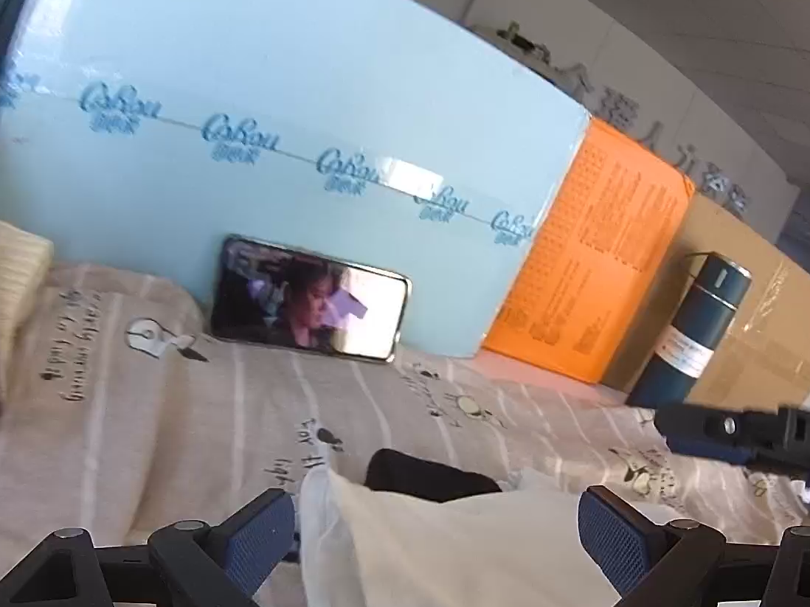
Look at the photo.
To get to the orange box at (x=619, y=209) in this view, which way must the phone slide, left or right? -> Right
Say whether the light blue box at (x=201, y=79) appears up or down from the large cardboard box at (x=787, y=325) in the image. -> Up
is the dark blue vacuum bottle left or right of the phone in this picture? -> Right
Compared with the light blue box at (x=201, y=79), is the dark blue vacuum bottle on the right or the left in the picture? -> Right
